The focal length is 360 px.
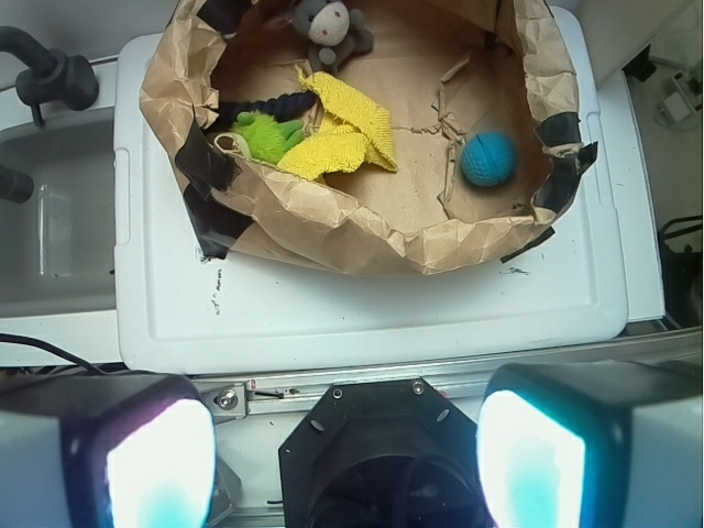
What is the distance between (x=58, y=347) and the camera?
0.289 meters

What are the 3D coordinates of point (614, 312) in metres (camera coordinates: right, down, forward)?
(0.232, 0.036, 0.286)

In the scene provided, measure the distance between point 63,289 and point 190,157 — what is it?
0.654 feet

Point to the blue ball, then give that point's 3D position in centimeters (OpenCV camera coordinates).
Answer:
[488, 156], at (11.3, -8.2, 26.1)

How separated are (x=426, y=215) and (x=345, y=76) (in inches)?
5.48

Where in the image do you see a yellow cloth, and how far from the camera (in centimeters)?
(336, 138), 26.2 centimeters

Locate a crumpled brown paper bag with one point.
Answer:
(363, 237)

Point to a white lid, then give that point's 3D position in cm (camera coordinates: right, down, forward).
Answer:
(363,307), at (2.3, 3.0, 28.9)

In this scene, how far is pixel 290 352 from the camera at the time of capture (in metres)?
0.284

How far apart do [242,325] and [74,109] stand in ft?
0.799

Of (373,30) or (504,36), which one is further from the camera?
(373,30)

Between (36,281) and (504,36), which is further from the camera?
(36,281)

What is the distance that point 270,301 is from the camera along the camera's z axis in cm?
28.9

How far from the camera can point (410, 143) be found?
306mm

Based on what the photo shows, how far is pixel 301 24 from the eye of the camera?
26.4 cm

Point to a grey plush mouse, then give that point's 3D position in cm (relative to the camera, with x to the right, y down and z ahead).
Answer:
(330, 26), at (-0.3, -17.8, 25.9)

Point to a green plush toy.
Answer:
(264, 135)

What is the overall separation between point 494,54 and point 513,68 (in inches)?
0.82

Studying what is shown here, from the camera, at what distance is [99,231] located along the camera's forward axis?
0.300 metres

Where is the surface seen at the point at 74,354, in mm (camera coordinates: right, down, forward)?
(-216, 71, 288)

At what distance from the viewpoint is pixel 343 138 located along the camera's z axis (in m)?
0.262

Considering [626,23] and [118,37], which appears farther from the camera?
[118,37]

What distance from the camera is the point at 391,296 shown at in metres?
0.289
